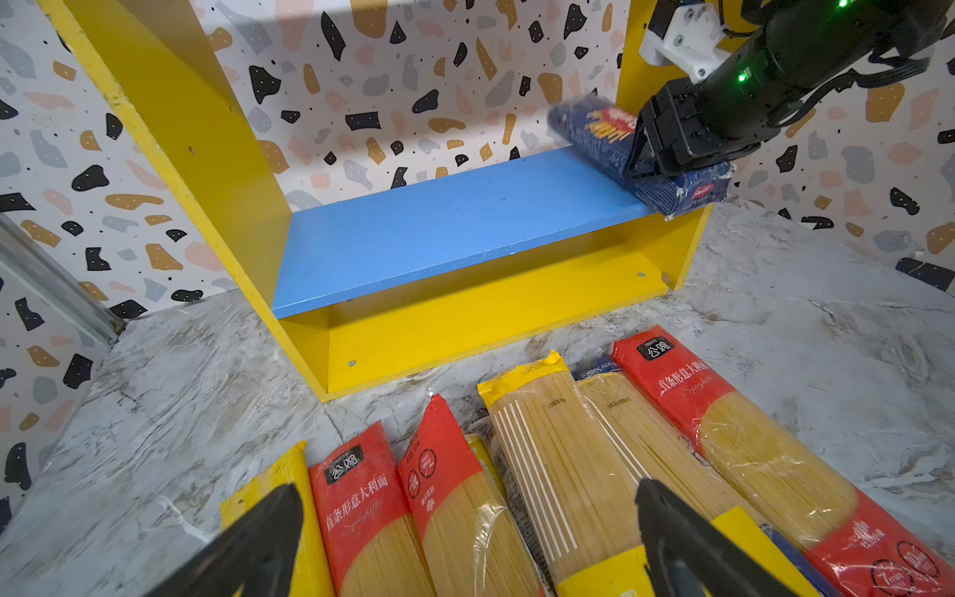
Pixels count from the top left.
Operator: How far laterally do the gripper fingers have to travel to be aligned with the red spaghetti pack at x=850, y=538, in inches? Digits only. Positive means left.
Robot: -11.0
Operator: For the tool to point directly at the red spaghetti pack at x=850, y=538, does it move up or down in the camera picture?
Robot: down
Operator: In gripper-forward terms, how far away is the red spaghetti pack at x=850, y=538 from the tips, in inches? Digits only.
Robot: 3.4
